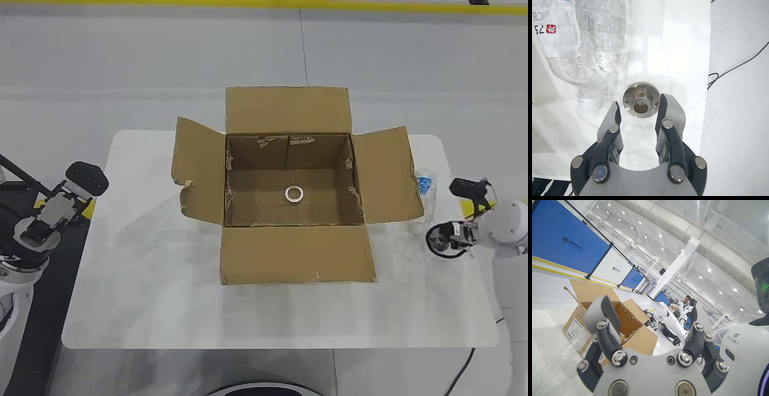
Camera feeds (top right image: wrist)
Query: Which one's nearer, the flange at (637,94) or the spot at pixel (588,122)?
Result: the flange at (637,94)
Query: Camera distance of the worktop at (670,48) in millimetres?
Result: 125 millimeters
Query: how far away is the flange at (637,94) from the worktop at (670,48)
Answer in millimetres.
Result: 70 millimeters
